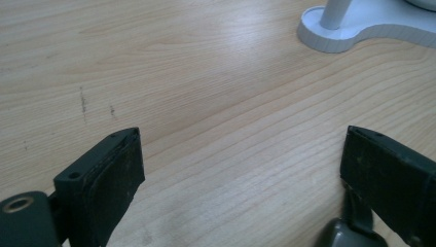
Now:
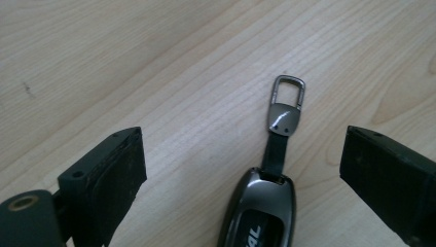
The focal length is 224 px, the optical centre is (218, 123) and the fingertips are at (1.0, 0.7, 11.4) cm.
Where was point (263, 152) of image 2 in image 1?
[341, 206]
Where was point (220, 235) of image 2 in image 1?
out of view
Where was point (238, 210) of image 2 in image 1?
out of view
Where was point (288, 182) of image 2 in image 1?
[380, 238]
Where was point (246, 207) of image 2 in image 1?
out of view
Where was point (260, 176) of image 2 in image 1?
[350, 228]
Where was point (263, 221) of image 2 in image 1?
out of view
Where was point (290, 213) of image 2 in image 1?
out of view
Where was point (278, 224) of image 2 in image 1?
out of view
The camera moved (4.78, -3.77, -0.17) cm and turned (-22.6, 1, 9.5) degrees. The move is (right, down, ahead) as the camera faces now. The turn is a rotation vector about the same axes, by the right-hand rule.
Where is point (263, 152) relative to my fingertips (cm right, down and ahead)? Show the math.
Same point in image 1: (341, 206)
Lens distortion: small
With the camera's turn undone = (341, 206) rotated by (22.6, -1, -9.5) degrees = (335, 95)
Disparity in x = 335 − 263 = 72 px
Pixels from centre = 335 − 218 = 117 px
Depth = (focal length × move right − pixels from centre × move ahead) ÷ disparity = (224 × 4.78 − 117 × (-0.17)) ÷ 72 = (1070.72 − (-19.89)) ÷ 72 = 1090.61 ÷ 72 = 15.1 cm
Right of the camera = (x − centre x) × depth ÷ focal length = (263 − 218) × 15.1 ÷ 224 = 3.0 cm
Down from the camera = (y − centre y) × depth ÷ focal length = (152 − 123) × 15.1 ÷ 224 = 2.0 cm
From the fingertips = (right, down, depth) − fingertips = (3.0, 2.0, 15.1) − (1.0, 0.7, 11.4) = (2.0, 1.3, 3.7) cm
If I closed now, would that point be between the fingertips? no
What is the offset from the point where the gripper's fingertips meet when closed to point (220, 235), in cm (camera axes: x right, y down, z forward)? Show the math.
Same point in image 1: out of view, so can't triangulate
Depth ≈ 13.3 cm
Right of the camera = (x − centre x) × depth ÷ focal length = (220 − 218) × 13.3 ÷ 224 = 0.1 cm
Down from the camera = (y − centre y) × depth ÷ focal length = (235 − 123) × 13.3 ÷ 224 = 6.7 cm
From the fingertips = (right, down, depth) − fingertips = (0.1, 6.7, 13.3) − (1.0, 0.7, 11.4) = (-0.9, 6.0, 1.9) cm
If I closed now, would that point be between the fingertips? no
